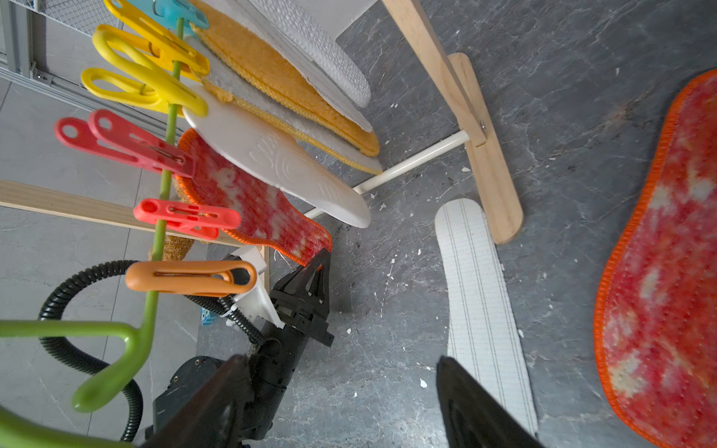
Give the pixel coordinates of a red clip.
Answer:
(127, 145)

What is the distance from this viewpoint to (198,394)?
73 mm

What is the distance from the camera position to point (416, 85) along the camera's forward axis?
354 millimetres

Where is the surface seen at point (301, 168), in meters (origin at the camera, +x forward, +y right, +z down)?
(0.221, -0.038, -0.046)

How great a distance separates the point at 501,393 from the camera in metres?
0.230

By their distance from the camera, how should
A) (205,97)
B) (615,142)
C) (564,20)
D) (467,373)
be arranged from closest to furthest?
1. (467,373)
2. (205,97)
3. (615,142)
4. (564,20)

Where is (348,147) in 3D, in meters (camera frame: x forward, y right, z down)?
(0.285, 0.003, -0.081)

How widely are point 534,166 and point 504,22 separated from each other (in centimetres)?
17.0

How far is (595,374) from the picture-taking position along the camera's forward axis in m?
0.196

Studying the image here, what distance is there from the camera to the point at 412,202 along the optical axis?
325 mm

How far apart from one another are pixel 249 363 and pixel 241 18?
307 millimetres

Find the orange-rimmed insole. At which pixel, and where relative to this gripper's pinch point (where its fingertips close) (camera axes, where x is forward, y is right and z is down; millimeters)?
(255, 205), offset (144, -86, -67)

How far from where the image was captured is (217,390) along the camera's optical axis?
0.074 m

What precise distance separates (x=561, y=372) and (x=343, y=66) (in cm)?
35.1

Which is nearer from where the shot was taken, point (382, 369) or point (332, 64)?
point (332, 64)

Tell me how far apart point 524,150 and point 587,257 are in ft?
0.353

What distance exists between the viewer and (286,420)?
400 millimetres

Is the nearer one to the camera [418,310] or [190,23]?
[190,23]

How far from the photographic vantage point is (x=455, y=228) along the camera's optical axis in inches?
10.96
